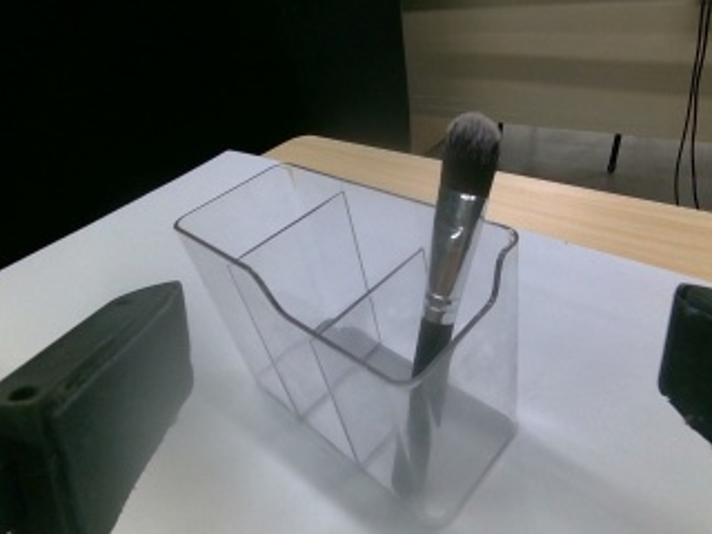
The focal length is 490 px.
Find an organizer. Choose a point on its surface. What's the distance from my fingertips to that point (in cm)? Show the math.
Where the fingertips would meet: at (417, 294), depth: about 11.2 cm
Organizer: at (305, 245), depth: about 19.8 cm
Forward = object depth - fingertip depth = 19.8 - 11.2 = 8.6 cm
Right of the fingertips: about -3.9 cm
Down from the fingertips: about -1.5 cm
Straight-line distance = sqrt(forward^2 + right^2 + down^2) = sqrt(8.6^2 + (-3.9)^2 + (-1.5)^2) = 9.6 cm
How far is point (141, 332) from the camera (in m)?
0.066
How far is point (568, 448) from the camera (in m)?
0.196
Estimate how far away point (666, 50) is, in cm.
113.8
